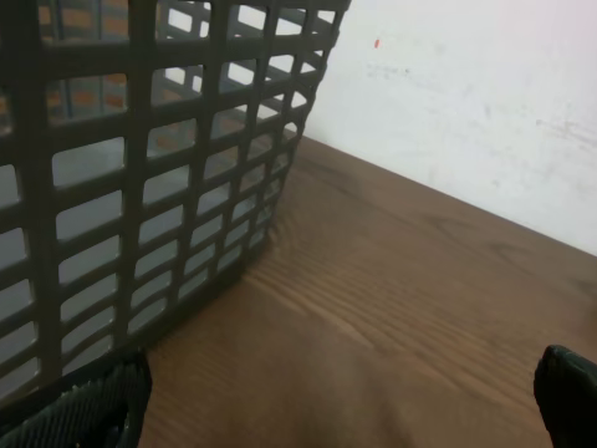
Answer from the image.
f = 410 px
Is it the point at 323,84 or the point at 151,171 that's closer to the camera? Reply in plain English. Of the point at 323,84 and the point at 151,171, the one in front from the camera's view is the point at 151,171.
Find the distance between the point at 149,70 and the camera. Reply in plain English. The estimated depth of the point at 149,70 from the camera is 144 mm.
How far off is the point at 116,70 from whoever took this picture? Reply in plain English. From where the picture was taken, the point at 116,70 is about 133 mm away.
